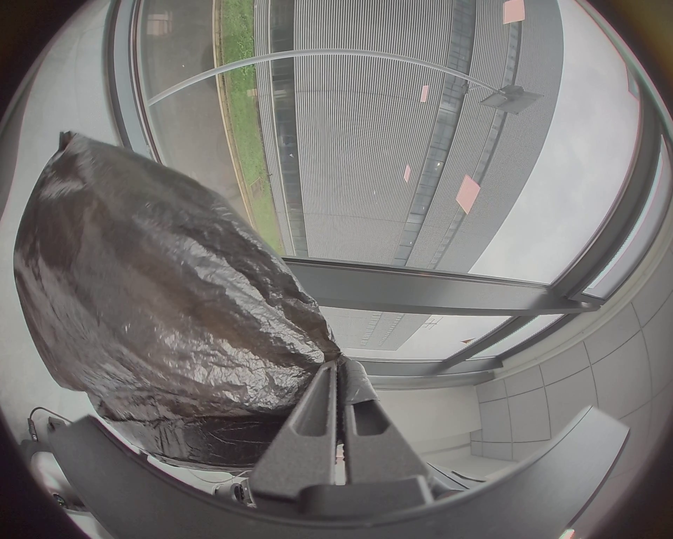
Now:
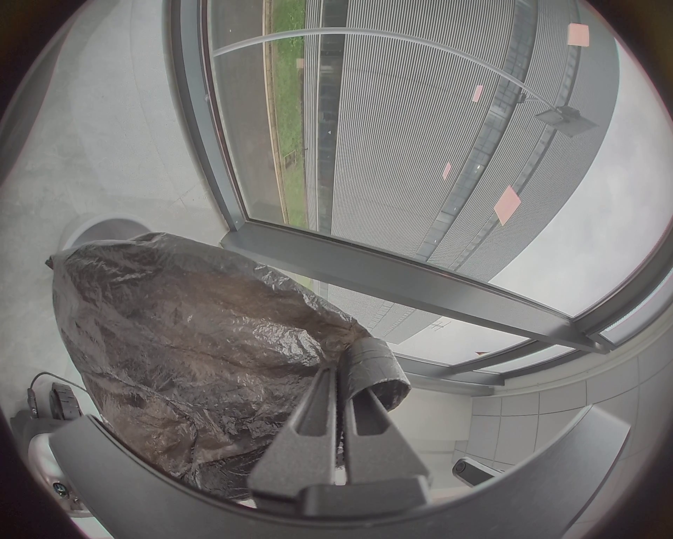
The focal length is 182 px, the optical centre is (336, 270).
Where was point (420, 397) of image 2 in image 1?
[421, 397]
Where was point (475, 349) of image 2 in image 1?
[462, 339]
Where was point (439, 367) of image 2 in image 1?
[432, 364]
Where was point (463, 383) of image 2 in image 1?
[460, 373]
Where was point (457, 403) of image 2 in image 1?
[460, 395]
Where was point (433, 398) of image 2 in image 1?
[434, 396]
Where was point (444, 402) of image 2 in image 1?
[447, 397]
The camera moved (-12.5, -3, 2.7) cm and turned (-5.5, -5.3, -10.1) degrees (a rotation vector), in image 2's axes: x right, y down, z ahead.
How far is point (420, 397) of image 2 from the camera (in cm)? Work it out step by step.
In image 1: (421, 397)
Lens distortion: too large to triangulate
Estimated depth ≈ 209.4 cm
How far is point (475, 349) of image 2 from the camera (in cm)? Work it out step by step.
In image 1: (462, 339)
Lens distortion: too large to triangulate
Estimated depth ≈ 122.4 cm
